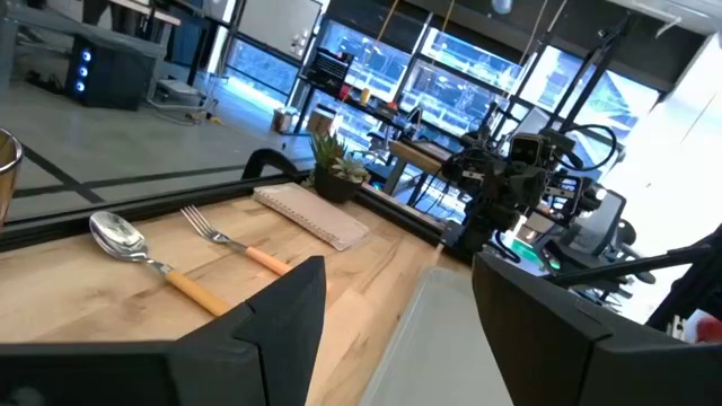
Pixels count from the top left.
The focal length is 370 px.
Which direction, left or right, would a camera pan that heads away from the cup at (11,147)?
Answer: right
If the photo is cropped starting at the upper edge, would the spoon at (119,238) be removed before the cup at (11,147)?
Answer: no
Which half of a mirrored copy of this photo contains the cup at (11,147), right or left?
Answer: right
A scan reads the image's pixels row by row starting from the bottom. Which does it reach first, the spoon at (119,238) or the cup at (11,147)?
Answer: the spoon
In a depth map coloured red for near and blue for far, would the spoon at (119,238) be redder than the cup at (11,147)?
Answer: no
